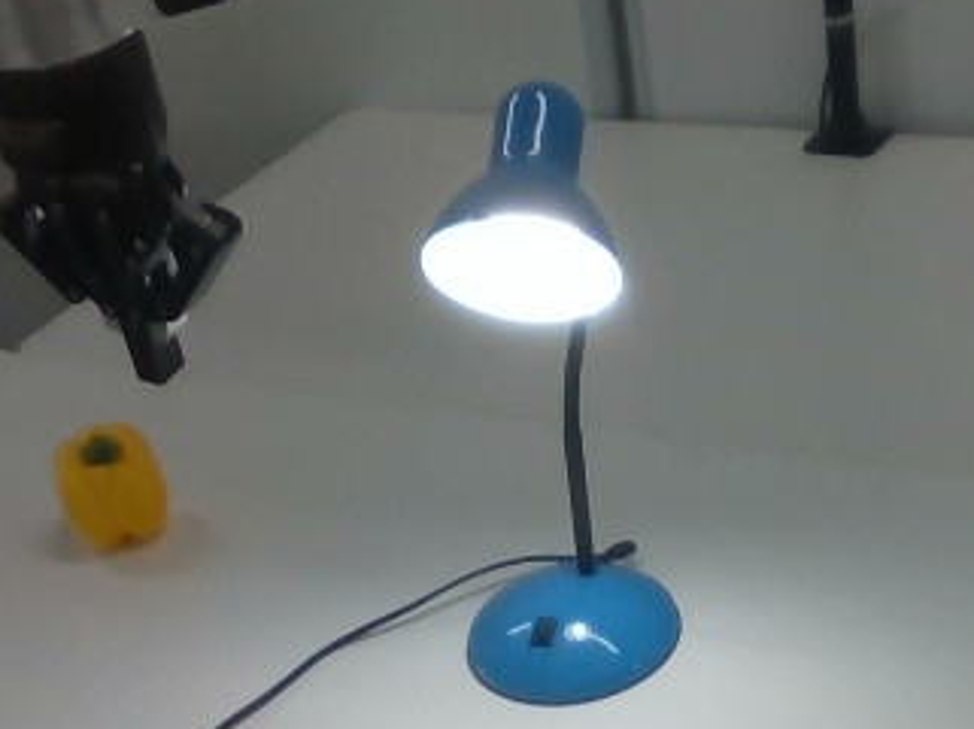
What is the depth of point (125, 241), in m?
0.832
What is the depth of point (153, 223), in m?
0.822
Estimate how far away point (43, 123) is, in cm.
77.5
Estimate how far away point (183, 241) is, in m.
0.828
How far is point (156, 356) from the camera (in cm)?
88.6
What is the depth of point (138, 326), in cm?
87.1
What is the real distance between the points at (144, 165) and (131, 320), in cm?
9.1
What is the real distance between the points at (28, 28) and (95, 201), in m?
0.102
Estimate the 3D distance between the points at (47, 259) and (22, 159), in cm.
8.3
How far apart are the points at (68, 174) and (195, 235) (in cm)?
6.0
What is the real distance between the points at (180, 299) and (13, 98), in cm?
11.8
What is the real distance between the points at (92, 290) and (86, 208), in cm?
4.8
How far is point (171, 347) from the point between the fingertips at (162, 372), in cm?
2.4
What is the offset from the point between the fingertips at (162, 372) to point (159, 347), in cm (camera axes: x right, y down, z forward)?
0.4, -1.0, -2.2
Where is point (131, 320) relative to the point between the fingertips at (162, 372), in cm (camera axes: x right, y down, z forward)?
-0.5, -2.2, -3.5
